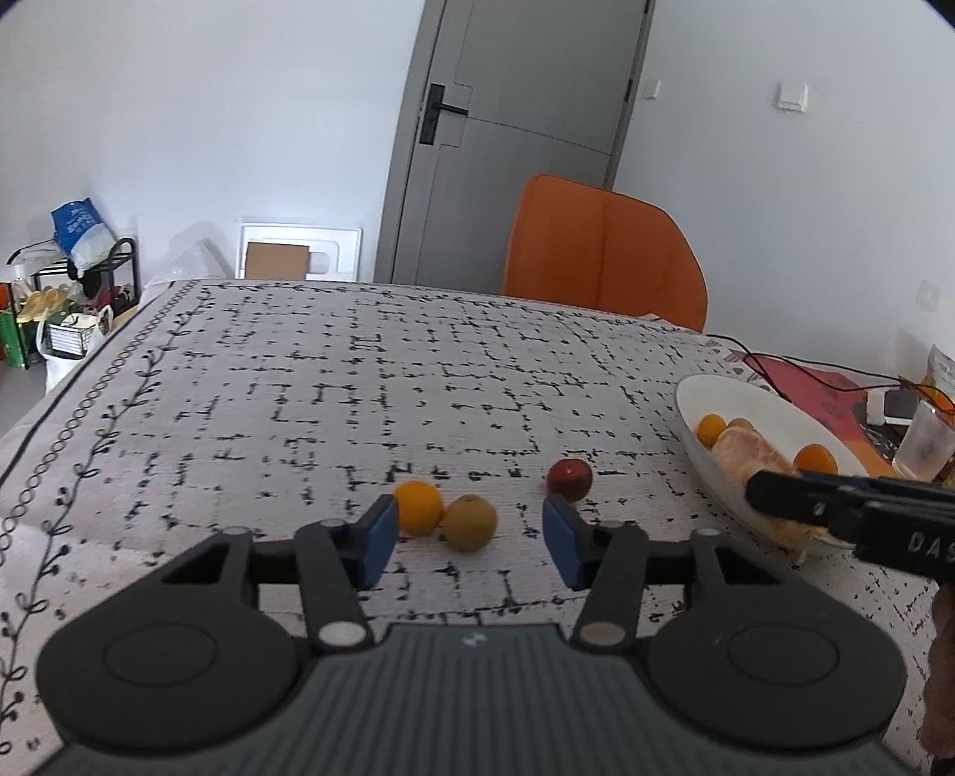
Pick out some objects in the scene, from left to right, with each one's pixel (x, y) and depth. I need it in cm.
1. black metal rack: [124, 252], 125.9 cm
2. brown cardboard box: [264, 261], 145.6 cm
3. orange fruit: [421, 506], 19.4 cm
4. brown round fruit: [470, 523], 19.1 cm
5. grey door: [537, 86], 135.6 cm
6. orange chair: [572, 243], 74.9 cm
7. dark red fruit: [572, 479], 22.8 cm
8. white light switch: [651, 90], 131.4 cm
9. orange fruit: [711, 426], 30.2 cm
10. white bowl: [788, 428], 33.1 cm
11. white light switch: [792, 98], 72.2 cm
12. orange fruit: [814, 457], 27.0 cm

